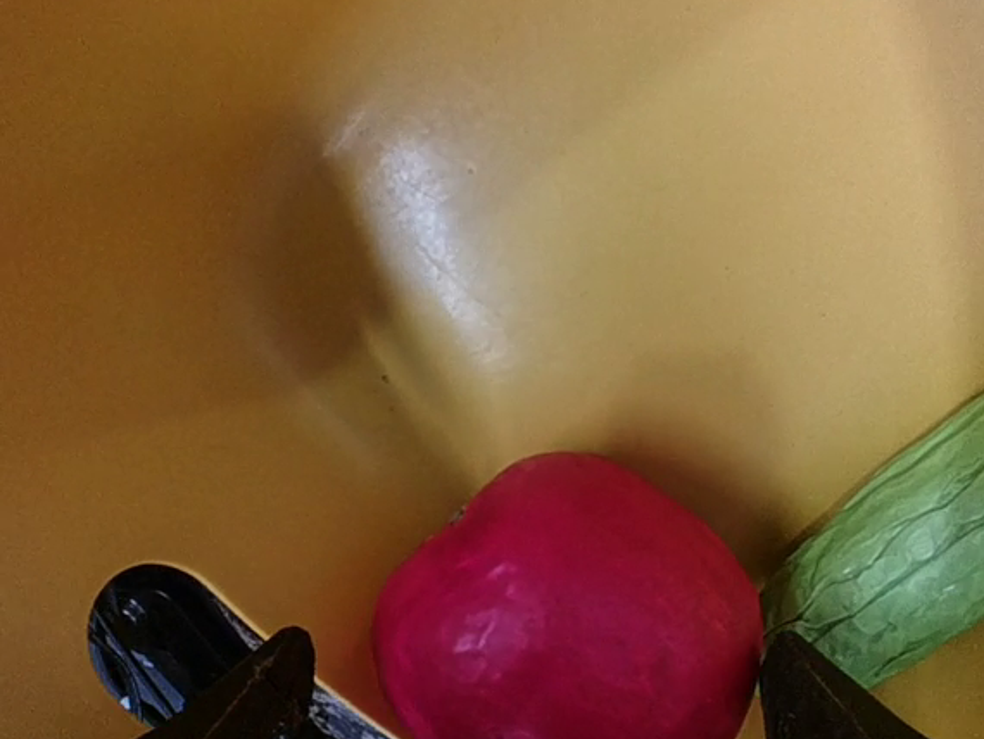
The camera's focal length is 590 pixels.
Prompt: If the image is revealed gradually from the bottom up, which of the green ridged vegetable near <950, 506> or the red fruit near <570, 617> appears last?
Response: The green ridged vegetable.

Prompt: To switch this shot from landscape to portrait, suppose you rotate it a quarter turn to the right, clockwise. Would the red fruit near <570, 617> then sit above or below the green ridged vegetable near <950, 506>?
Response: Above.

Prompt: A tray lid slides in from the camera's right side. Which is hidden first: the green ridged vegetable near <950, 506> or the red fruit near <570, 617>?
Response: The green ridged vegetable.

